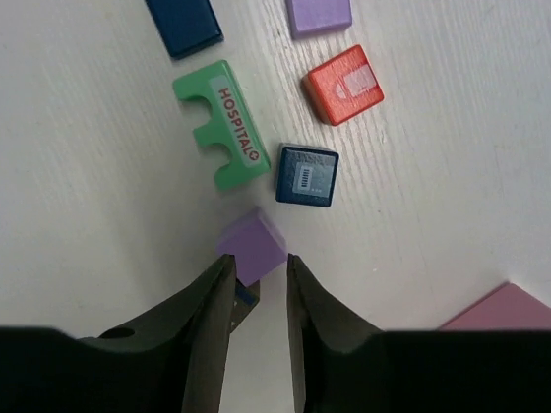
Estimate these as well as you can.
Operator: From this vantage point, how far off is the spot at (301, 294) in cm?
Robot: 10 centimeters
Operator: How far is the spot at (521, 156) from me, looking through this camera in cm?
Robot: 23 centimeters
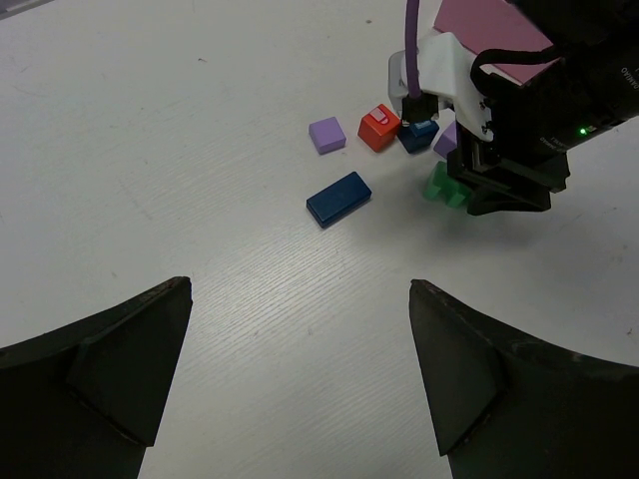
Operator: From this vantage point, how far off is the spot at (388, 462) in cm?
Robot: 32 centimeters
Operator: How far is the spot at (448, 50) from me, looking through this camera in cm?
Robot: 25 centimeters
